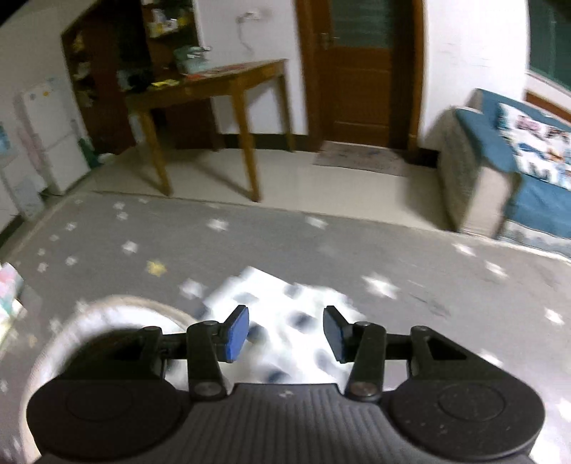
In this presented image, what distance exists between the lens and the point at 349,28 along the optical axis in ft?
4.690

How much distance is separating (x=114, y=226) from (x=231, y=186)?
1435mm

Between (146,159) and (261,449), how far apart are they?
3059 millimetres

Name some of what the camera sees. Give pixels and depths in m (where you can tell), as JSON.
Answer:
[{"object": "brown door", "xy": [357, 71], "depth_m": 1.653}, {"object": "white fridge", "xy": [54, 136]}, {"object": "blue cover", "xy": [500, 161], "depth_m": 0.786}, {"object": "wooden side table", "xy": [221, 86], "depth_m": 1.117}, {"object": "garment", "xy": [282, 303], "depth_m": 0.256}]

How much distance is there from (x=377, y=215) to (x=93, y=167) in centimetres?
345.1

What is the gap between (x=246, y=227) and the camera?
35.8cm

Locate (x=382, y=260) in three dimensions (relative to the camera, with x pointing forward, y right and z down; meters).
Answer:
(0.290, 0.112, 0.014)

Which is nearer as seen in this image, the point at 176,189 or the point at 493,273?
the point at 493,273

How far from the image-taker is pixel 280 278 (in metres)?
0.288

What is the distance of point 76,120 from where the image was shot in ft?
8.007

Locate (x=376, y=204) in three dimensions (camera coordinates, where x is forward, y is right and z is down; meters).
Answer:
(1.463, 0.531, -0.253)

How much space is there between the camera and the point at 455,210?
3.847 feet

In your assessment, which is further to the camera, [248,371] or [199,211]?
[199,211]

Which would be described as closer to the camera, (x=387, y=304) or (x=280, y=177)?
(x=387, y=304)

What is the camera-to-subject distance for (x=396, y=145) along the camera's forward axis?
195.5 centimetres

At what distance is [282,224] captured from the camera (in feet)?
1.161

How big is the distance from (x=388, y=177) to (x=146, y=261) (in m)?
1.670

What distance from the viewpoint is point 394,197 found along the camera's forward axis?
4.899 feet
